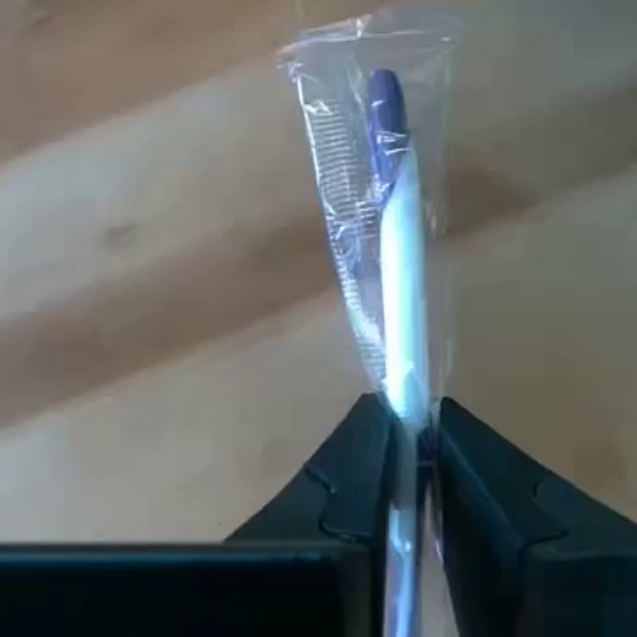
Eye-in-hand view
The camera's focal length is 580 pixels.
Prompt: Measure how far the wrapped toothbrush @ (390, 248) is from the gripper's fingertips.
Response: About 33mm.

